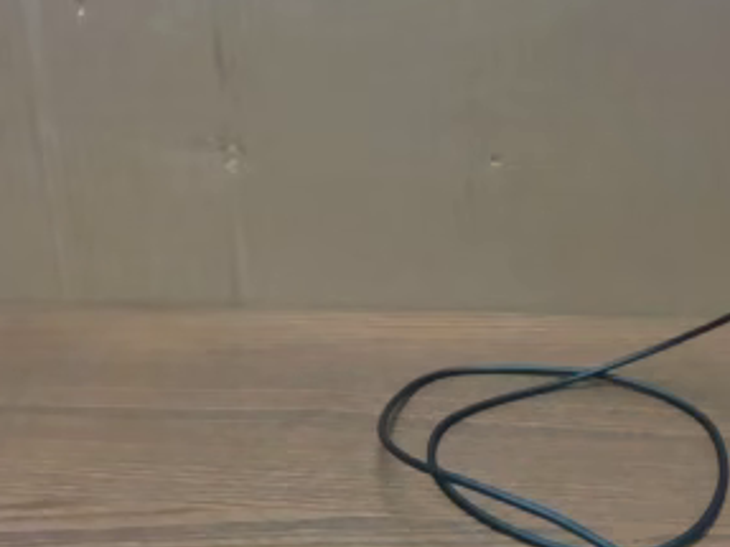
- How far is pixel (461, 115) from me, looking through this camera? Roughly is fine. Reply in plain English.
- Its depth is about 0.59 m.
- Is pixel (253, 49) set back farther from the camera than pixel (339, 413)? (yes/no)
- Yes
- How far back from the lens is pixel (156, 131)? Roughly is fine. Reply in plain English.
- Approximately 0.61 m.
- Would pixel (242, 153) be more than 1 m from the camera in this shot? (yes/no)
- No
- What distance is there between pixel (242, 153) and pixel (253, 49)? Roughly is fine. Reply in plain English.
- Looks like 0.07 m.
